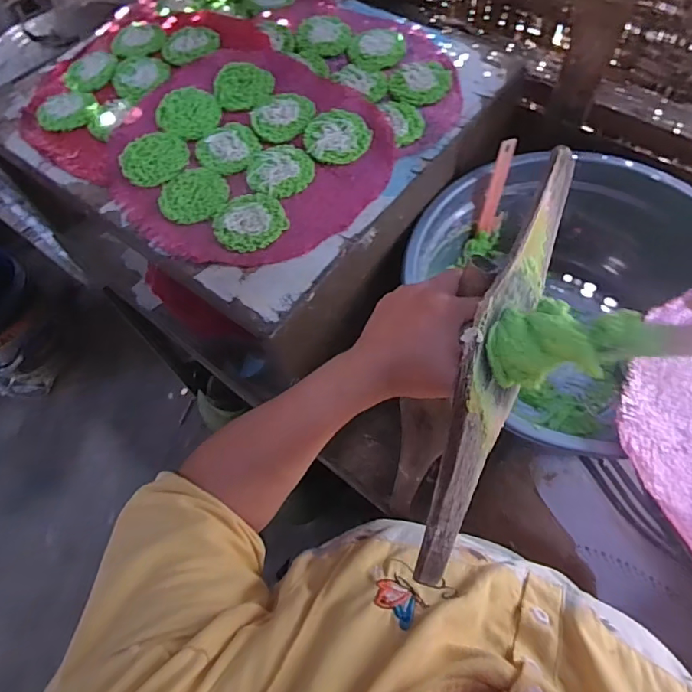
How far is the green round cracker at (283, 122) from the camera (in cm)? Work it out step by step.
Edge pixels: (249, 114), (316, 114)
True span ≈ 8.5 cm
Apparent span = 316 - 249 = 67 px
Focal length ≈ 490 px
Distance = focal length · true span / apparent span = 490 · 8.5 / 67 = 62.2 cm
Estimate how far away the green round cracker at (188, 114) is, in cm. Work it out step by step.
Edge pixels: (155, 114), (222, 114)
True span ≈ 8.8 cm
Apparent span = 222 - 155 = 67 px
Distance = focal length · true span / apparent span = 490 · 8.8 / 67 = 64.4 cm
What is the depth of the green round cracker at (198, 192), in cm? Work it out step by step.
Edge pixels: (159, 196), (229, 196)
True span ≈ 8.5 cm
Apparent span = 229 - 159 = 70 px
Distance = focal length · true span / apparent span = 490 · 8.5 / 70 = 59.5 cm
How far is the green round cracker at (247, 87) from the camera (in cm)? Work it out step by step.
Edge pixels: (213, 87), (274, 87)
True span ≈ 8.3 cm
Apparent span = 274 - 213 = 61 px
Distance = focal length · true span / apparent span = 490 · 8.3 / 61 = 66.7 cm
